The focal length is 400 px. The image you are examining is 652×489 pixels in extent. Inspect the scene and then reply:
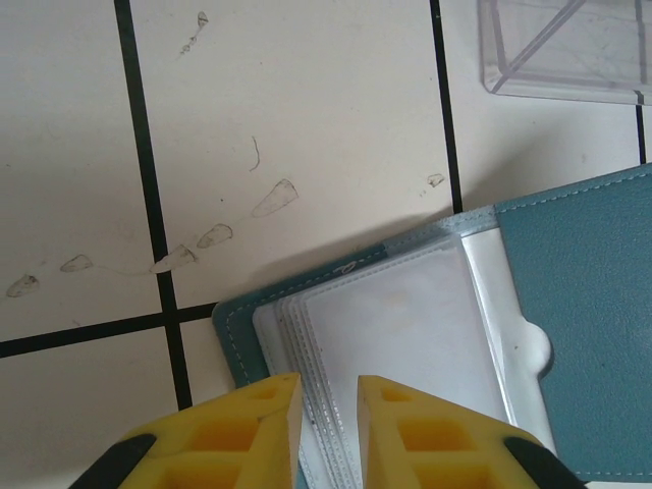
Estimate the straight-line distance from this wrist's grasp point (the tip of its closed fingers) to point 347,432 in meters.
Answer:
0.034

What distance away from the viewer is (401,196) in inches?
5.36

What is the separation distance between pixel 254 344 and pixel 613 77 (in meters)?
0.179

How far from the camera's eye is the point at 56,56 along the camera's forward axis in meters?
0.103

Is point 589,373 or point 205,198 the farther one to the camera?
point 589,373

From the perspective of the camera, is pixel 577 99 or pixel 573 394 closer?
pixel 573 394

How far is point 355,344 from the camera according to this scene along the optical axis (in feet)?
0.394

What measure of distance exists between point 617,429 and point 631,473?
17 millimetres

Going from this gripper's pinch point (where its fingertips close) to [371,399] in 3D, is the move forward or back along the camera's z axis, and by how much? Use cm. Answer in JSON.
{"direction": "back", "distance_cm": 1.8}

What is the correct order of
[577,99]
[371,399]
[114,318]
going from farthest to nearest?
[577,99] > [114,318] > [371,399]

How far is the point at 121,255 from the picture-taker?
108 mm

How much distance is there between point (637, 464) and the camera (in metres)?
0.137

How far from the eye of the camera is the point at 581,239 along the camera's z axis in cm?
12.8

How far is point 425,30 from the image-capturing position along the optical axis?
0.138 m

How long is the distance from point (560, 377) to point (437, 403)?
0.301 feet

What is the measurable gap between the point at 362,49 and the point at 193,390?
0.386 feet

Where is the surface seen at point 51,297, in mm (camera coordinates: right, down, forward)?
(-70, 13, 103)

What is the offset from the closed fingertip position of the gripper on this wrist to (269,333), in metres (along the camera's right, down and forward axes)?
(-0.017, -0.010, 0.021)

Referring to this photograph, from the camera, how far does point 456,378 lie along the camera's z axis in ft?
0.433

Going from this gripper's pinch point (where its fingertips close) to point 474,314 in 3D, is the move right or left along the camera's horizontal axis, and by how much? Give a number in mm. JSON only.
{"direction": "right", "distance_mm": 48}

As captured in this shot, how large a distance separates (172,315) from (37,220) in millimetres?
42

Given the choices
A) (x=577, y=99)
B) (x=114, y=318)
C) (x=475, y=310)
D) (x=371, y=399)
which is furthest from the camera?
(x=577, y=99)

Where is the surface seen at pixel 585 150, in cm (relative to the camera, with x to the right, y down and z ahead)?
(10.7, -4.0, 16.4)

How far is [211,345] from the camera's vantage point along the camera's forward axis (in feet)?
0.383

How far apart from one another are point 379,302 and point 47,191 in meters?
0.095

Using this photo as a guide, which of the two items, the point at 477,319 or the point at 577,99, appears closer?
the point at 477,319

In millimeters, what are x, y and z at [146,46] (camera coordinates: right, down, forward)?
(-49, -55, 109)
